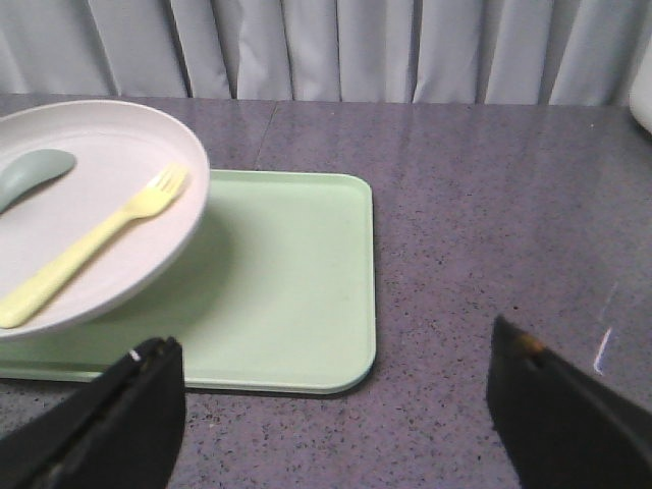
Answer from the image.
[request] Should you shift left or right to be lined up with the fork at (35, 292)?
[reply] Left, no doubt.
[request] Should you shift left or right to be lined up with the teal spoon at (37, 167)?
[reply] Left, no doubt.
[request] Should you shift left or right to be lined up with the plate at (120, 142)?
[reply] Left, no doubt.
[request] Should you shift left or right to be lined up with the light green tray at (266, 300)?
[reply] Left, no doubt.
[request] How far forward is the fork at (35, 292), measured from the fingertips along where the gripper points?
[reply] 19.5 cm in the pointing direction.
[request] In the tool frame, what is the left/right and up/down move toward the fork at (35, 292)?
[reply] The alignment correction needed for the fork at (35, 292) in the end effector's frame is 19.2 cm left and 8.1 cm down.
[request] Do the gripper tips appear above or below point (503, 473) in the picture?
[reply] In the picture, the gripper tips are above point (503, 473).
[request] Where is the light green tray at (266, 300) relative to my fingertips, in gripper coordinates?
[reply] It's 4.8 cm left, 11.2 cm down and 24.3 cm forward in the gripper's frame.
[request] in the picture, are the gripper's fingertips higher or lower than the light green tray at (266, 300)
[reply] The gripper's fingertips are lower in the picture.
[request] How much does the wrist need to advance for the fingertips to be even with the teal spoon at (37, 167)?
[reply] 30.8 cm in the pointing direction.
